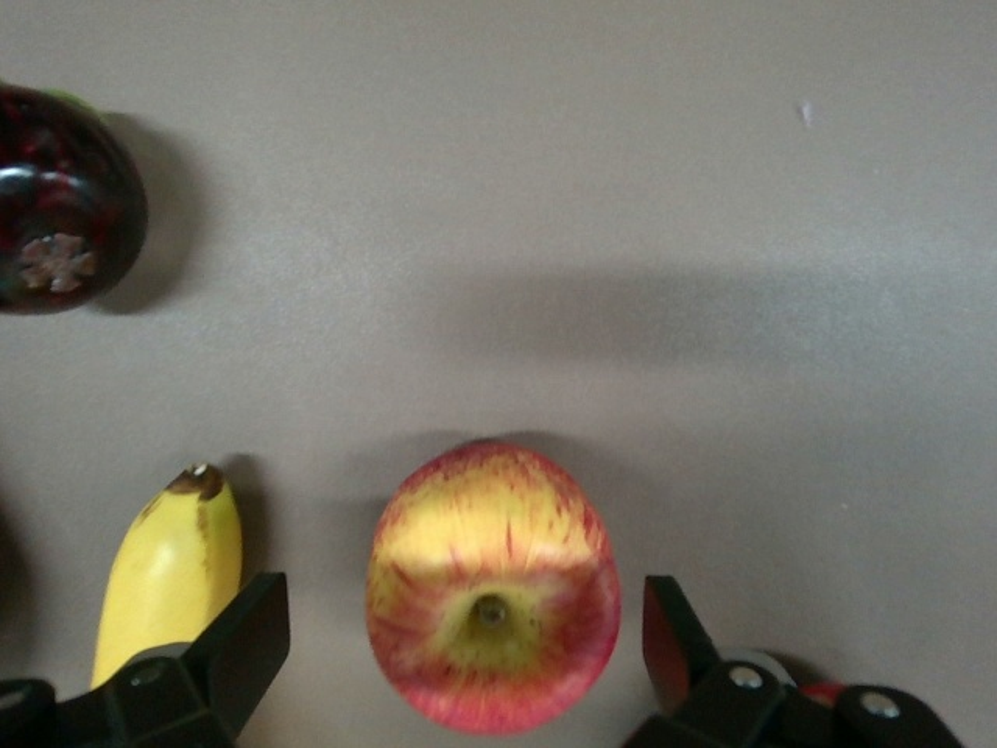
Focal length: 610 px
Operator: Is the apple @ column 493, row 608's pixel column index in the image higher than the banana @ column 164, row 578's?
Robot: yes
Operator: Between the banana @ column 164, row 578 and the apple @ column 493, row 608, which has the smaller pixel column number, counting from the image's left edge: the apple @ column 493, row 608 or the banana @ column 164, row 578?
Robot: the banana
